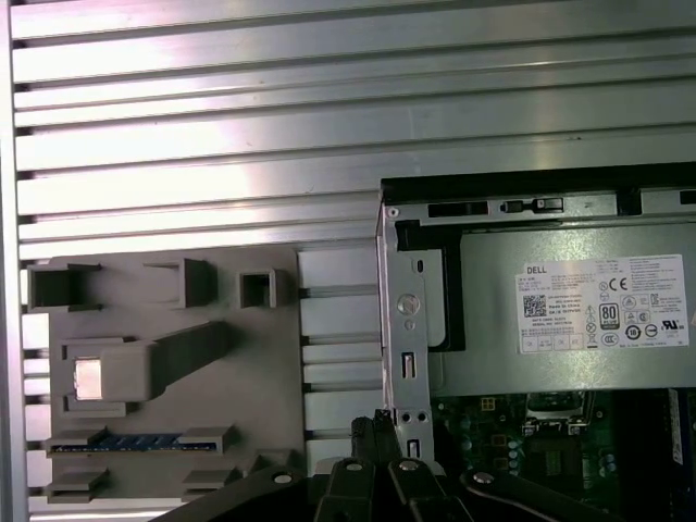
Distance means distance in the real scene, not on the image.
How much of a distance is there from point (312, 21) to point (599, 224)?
300 mm

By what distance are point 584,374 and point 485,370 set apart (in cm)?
4.6

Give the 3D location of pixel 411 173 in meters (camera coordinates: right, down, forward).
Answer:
(0.053, -0.078, 0.363)

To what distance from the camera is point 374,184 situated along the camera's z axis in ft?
1.195

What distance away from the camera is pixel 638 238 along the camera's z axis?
7.78 inches

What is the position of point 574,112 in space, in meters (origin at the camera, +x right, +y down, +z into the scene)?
(0.190, -0.129, 0.358)

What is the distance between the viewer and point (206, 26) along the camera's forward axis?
14.85 inches

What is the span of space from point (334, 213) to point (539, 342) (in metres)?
0.210

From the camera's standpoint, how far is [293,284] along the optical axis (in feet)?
1.184

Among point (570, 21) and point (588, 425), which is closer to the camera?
point (588, 425)

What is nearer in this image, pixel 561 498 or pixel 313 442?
pixel 561 498

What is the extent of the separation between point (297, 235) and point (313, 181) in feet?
0.159

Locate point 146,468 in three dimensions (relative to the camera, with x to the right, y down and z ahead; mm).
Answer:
(-171, 171, 361)

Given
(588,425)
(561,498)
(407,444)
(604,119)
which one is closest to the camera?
(561,498)

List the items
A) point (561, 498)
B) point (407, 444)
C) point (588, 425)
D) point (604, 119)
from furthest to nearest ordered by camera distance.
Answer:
point (604, 119), point (588, 425), point (407, 444), point (561, 498)

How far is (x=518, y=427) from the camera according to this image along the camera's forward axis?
33.4 centimetres

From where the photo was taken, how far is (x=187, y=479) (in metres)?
0.342

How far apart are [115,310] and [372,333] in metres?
0.221

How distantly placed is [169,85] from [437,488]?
39.3 centimetres

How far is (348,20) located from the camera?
37.1 cm

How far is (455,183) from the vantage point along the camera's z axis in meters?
0.191

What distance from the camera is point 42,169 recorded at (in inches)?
15.02

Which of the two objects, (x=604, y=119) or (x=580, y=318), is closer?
(x=580, y=318)
